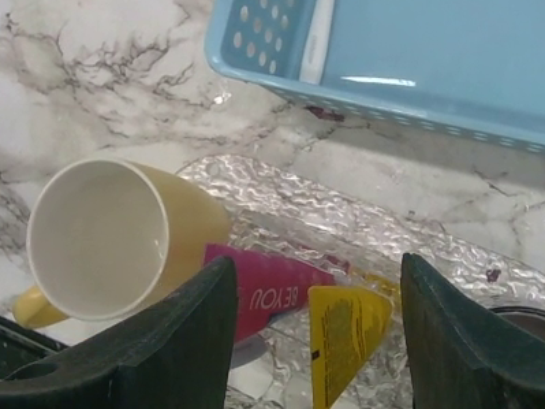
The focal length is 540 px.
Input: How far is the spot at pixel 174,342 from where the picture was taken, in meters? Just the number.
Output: 0.095
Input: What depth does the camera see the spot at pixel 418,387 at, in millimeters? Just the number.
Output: 111
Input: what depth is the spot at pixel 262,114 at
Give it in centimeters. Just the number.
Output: 36.2
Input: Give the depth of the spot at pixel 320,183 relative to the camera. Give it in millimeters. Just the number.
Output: 344
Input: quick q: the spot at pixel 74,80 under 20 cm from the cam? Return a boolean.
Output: False
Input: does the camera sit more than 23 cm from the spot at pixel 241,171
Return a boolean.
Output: True
